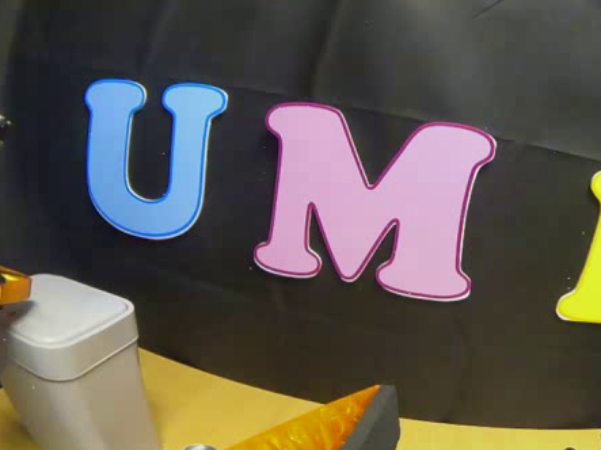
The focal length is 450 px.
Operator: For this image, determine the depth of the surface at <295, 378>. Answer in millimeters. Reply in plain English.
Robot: Relative to the camera, the surface at <295, 378> sits at a depth of 734 mm.
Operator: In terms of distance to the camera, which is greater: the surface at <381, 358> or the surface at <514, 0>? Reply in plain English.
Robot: Of the surface at <381, 358> and the surface at <514, 0>, the more remote from the camera is the surface at <381, 358>.
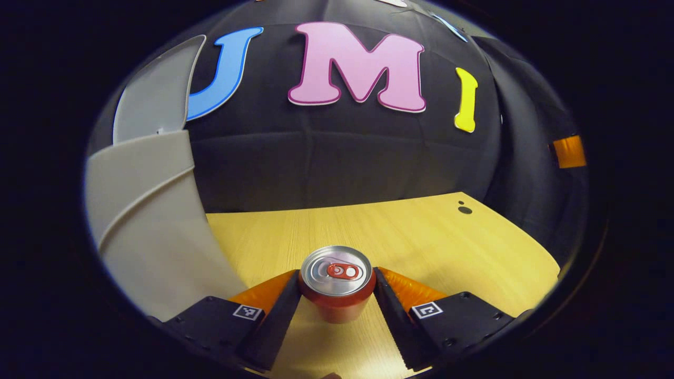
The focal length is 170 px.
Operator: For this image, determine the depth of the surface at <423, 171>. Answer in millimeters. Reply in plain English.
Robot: Relative to the camera, the surface at <423, 171> sits at a depth of 499 mm.
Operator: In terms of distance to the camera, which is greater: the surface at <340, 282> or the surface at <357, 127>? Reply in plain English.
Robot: Of the surface at <340, 282> and the surface at <357, 127>, the more remote from the camera is the surface at <357, 127>.
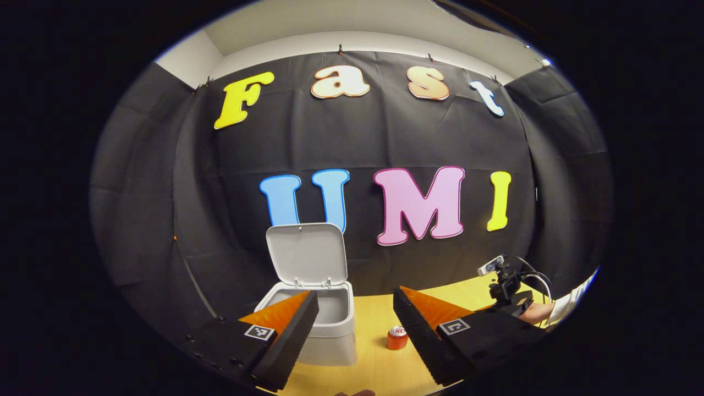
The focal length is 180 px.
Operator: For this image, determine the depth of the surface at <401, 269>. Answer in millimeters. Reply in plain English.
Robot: Relative to the camera, the surface at <401, 269> sits at a depth of 654 mm.
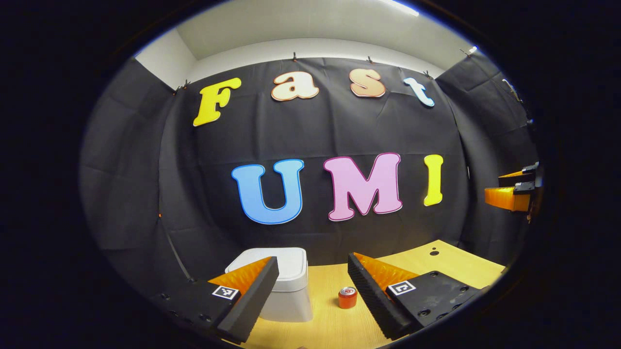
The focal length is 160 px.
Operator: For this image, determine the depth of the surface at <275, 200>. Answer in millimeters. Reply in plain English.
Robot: Relative to the camera, the surface at <275, 200> sits at a depth of 659 mm.
